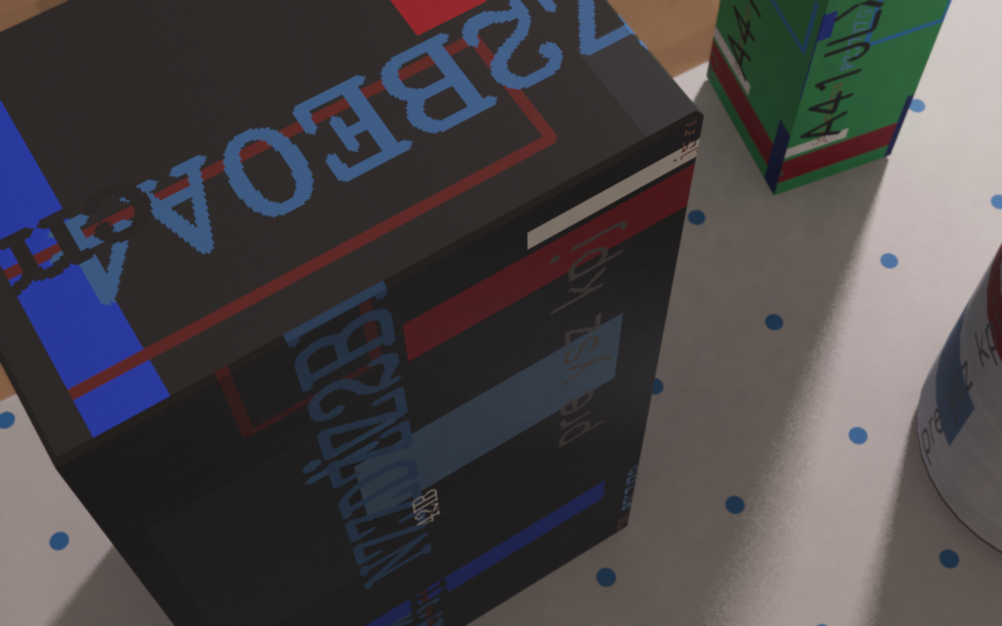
How far does the camera sit from pixel (x=290, y=608)? Give it in centimetres.
Answer: Somewhere near 25.4 centimeters.
nearer the camera? pixel (x=389, y=624) or pixel (x=468, y=296)
Answer: Pixel (x=468, y=296) is closer.
Determine whether pixel (x=233, y=315) or pixel (x=670, y=324) is closer to the camera.
Answer: It's pixel (x=233, y=315).
Which one is deeper in the image, pixel (x=77, y=466) or pixel (x=757, y=73)?
Answer: Pixel (x=757, y=73), it's more distant.
Judging from the image, how far is pixel (x=233, y=315) from pixel (x=389, y=624)? Give it in centimetres.
Answer: Looks like 12.9 centimeters.
